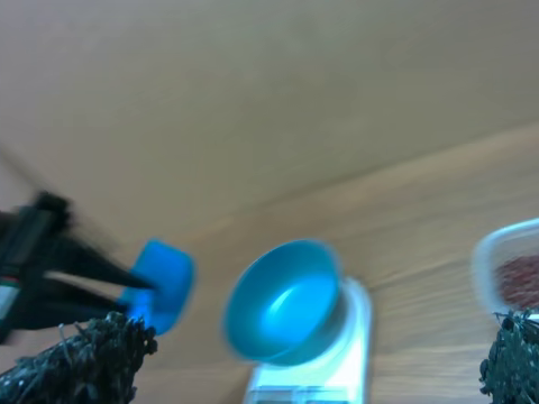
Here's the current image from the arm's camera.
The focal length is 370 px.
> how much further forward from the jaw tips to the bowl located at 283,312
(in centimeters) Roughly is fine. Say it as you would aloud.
Thirty-three centimetres
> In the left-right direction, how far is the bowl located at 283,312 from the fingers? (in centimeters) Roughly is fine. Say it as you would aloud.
Left six centimetres
